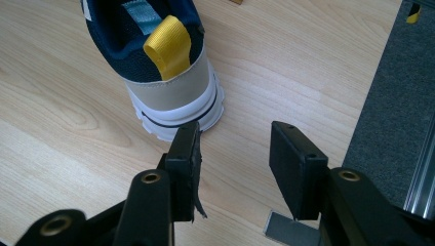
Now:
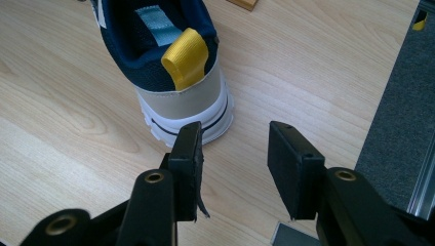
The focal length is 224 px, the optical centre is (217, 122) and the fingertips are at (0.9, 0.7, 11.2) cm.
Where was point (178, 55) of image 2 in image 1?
[159, 42]
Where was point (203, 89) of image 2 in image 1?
[190, 79]
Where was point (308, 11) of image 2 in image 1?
[296, 3]
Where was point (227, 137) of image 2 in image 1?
[218, 129]
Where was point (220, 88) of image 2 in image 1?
[208, 79]
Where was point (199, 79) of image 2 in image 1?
[185, 68]
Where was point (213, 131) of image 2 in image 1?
[204, 122]
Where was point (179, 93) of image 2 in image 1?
[165, 83]
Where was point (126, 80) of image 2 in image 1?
[115, 73]
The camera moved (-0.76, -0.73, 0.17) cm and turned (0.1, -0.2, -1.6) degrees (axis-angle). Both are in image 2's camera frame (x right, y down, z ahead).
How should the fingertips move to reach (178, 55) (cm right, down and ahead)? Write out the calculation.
In image 1: (159, 42)
Lens distortion: small
With the camera's turn undone = (159, 42) rotated by (-0.1, 0.2, 1.6) degrees = (162, 41)
Shift in x = 162 - 178 = -16 px
Pixels from centre = 162 - 217 = -55 px
Depth = (focal length * move right - pixels from centre * move ahead) / shift = (224 * (-0.76) - (-55) * 0.17) / (-16) = (-170.24 - (-9.35)) / (-16) = -160.89 / (-16) = 10.1 cm
Right of the camera = (x - centre x) * depth / focal length = (178 - 217) * 10.1 / 224 = -1.8 cm
Down from the camera = (y - centre y) * depth / focal length = (55 - 122) * 10.1 / 224 = -3.0 cm
From the fingertips = (right, down, depth) - fingertips = (-1.8, -3.0, 10.1) - (0.9, 0.7, 11.2) = (-2.7, -3.7, -1.1) cm
Would closing now pinch that exact spot? no
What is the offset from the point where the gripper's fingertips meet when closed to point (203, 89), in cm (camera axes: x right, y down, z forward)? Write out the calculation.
In image 1: (190, 79)
Lens distortion: small
With the camera's turn undone = (190, 79) rotated by (-0.1, 0.2, 1.6) degrees = (192, 79)
Shift in x = 192 - 203 = -11 px
Pixels from centre = 192 - 217 = -25 px
Depth = (focal length * move right - pixels from centre * move ahead) / shift = (224 * (-0.76) - (-25) * 0.17) / (-11) = (-170.24 - (-4.25)) / (-11) = -165.99 / (-11) = 15.1 cm
Right of the camera = (x - centre x) * depth / focal length = (203 - 217) * 15.1 / 224 = -0.9 cm
Down from the camera = (y - centre y) * depth / focal length = (89 - 122) * 15.1 / 224 = -2.2 cm
From the fingertips = (right, down, depth) - fingertips = (-0.9, -2.2, 15.1) - (0.9, 0.7, 11.2) = (-1.8, -2.9, 3.9) cm
Would closing now pinch that exact spot? no
